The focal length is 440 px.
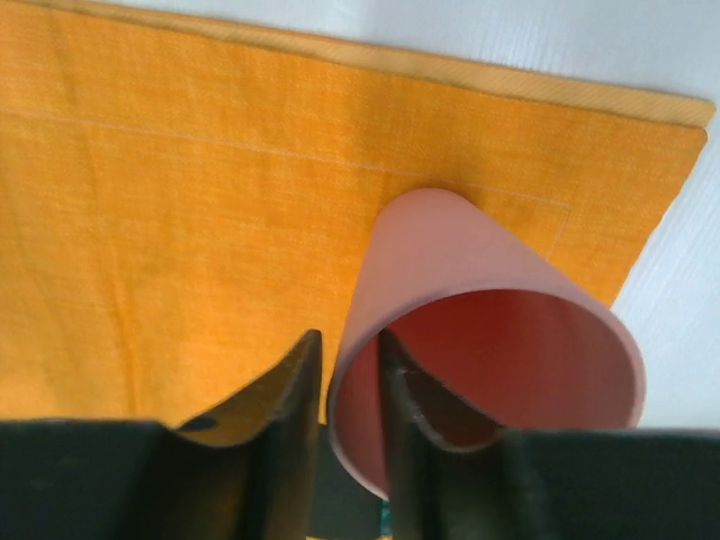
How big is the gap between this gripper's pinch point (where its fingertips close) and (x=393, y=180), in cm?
9.8

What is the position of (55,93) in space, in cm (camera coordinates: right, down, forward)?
(-14.2, -8.4, 20.4)

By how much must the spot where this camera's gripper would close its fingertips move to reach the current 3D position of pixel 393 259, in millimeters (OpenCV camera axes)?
(15, -25, 5)

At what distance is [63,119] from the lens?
210 mm

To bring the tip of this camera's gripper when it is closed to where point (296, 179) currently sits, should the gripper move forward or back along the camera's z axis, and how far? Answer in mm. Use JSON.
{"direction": "forward", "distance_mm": 72}

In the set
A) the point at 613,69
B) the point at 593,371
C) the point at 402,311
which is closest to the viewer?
the point at 402,311

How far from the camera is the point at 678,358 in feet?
0.890

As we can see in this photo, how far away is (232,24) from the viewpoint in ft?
0.613

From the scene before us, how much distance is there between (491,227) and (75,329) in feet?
0.854

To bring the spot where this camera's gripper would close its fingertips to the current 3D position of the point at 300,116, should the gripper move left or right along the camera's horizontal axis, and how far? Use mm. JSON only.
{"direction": "left", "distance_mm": 24}

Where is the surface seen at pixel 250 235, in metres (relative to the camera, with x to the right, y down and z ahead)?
(-0.059, -0.021, 0.238)

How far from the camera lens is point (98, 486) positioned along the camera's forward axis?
3.1 centimetres

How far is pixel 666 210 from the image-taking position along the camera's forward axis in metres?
0.222

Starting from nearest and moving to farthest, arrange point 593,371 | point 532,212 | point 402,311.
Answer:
point 402,311, point 593,371, point 532,212

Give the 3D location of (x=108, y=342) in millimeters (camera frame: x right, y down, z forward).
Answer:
(-162, 44, 282)

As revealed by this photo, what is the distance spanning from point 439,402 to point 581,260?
7.32 inches

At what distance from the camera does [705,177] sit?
8.35 inches

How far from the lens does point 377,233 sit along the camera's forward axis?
0.663 ft

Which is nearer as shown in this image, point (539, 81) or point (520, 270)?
point (520, 270)

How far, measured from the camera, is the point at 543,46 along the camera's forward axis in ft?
0.612

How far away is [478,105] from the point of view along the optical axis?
198 millimetres

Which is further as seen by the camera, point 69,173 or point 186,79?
point 69,173

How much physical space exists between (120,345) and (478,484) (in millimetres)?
296

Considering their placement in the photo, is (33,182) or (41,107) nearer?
(41,107)

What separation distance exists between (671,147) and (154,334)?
0.301 meters

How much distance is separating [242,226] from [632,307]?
226 mm

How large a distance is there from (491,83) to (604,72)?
1.94 inches
